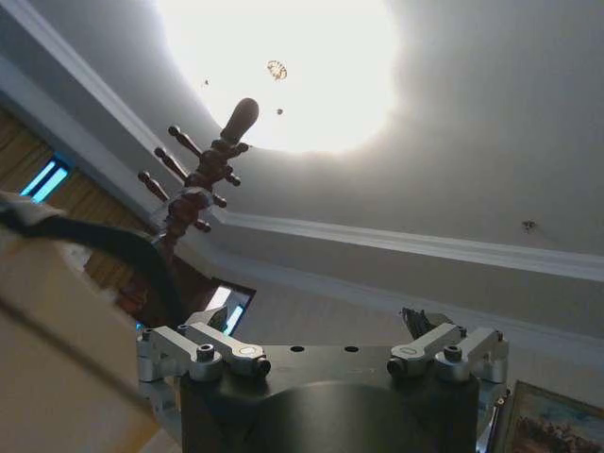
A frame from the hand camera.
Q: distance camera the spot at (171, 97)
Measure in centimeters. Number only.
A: 293.3
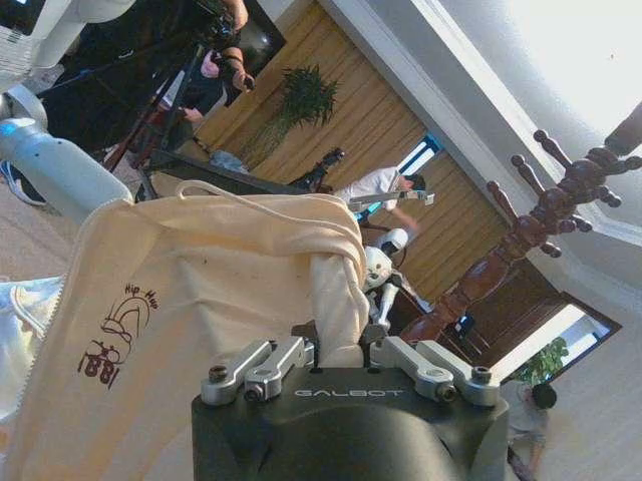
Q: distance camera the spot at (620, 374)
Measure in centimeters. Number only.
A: 366.8
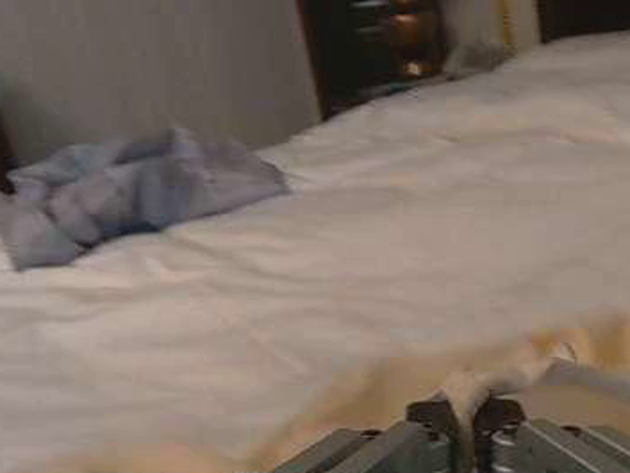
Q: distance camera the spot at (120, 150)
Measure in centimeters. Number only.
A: 116.7
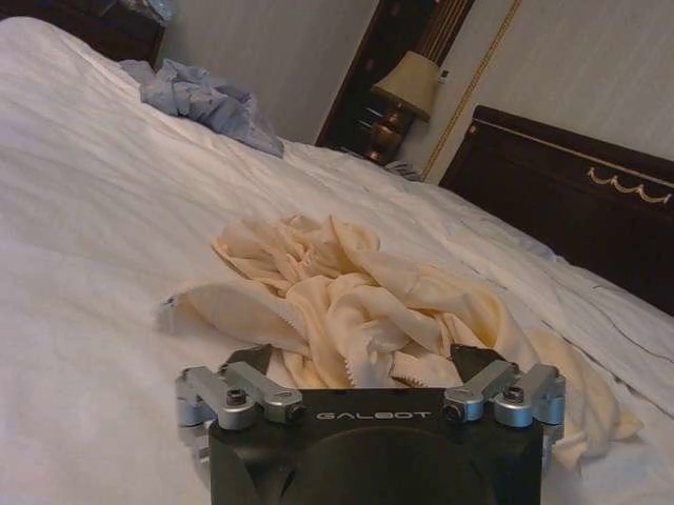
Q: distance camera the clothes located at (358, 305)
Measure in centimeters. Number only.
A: 32.6
